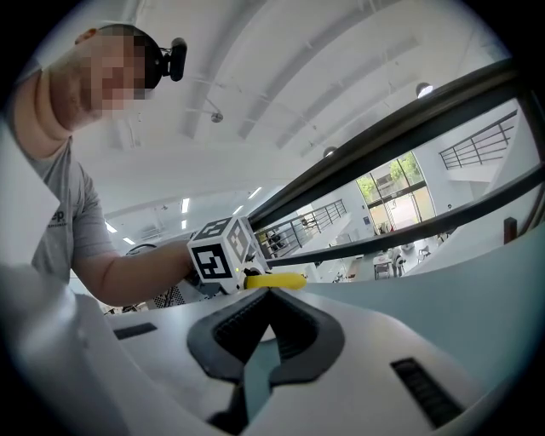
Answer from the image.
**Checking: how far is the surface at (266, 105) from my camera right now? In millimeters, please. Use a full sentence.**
The surface at (266, 105) is at a depth of 2367 mm.

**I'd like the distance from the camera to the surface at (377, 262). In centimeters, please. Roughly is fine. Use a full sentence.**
The surface at (377, 262) sits 377 cm from the camera.

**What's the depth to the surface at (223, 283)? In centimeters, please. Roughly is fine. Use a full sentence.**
Looking through the camera, the surface at (223, 283) is about 18 cm away.

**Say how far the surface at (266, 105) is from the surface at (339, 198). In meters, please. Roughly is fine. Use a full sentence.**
The Euclidean distance from the surface at (266, 105) to the surface at (339, 198) measures 5.73 m.

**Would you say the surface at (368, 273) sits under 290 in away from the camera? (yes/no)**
Yes.

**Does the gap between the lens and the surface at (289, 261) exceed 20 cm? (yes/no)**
Yes.

